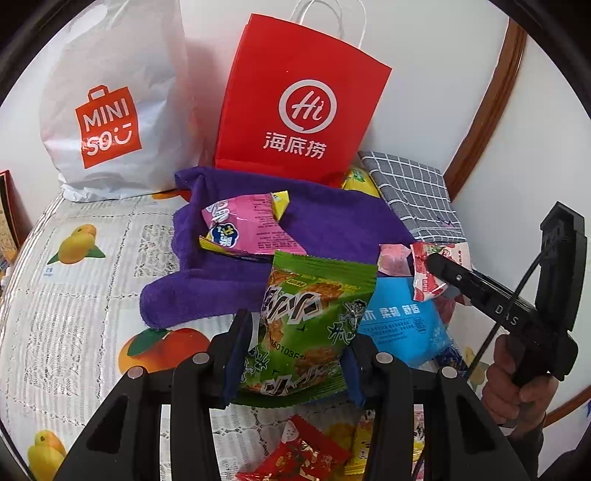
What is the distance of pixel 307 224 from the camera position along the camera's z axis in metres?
0.322

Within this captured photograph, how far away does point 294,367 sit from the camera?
8.5 cm

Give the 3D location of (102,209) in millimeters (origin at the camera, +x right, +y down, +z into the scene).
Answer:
(-256, -65, 223)

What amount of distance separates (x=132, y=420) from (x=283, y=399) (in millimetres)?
73

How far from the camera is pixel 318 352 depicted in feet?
0.273

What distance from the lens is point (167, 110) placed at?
193 mm

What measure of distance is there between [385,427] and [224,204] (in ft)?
0.715

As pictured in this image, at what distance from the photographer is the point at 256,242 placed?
201 millimetres

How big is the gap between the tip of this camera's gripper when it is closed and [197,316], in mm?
91

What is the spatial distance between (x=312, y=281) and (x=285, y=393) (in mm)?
53

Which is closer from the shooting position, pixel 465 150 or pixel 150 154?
pixel 150 154

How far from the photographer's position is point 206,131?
0.337 metres

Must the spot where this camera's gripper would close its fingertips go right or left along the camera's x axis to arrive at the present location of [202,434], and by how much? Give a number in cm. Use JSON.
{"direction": "left", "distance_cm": 2.3}

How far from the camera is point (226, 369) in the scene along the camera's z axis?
0.070m

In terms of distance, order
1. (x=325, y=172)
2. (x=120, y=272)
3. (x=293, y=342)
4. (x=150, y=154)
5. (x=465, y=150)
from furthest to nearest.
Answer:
(x=465, y=150), (x=325, y=172), (x=150, y=154), (x=120, y=272), (x=293, y=342)

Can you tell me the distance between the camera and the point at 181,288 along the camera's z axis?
0.511 feet

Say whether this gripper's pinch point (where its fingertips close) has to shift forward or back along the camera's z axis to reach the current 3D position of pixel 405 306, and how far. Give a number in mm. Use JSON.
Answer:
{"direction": "forward", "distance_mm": 48}

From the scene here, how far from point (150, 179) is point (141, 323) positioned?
0.197 meters

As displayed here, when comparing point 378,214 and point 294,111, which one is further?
point 378,214

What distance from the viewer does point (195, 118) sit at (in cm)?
25.8

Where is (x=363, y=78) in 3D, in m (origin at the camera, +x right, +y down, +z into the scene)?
(0.105, -0.260, 0.243)

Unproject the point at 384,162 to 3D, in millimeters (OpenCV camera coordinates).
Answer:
(205, -208, 439)

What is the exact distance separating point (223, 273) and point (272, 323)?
130mm

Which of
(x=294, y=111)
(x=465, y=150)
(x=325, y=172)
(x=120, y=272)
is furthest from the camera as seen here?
(x=465, y=150)

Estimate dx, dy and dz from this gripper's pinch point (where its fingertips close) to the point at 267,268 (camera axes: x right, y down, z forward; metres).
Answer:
(-0.024, -0.023, 0.107)

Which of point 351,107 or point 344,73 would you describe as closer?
point 344,73

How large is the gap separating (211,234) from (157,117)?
15.9cm
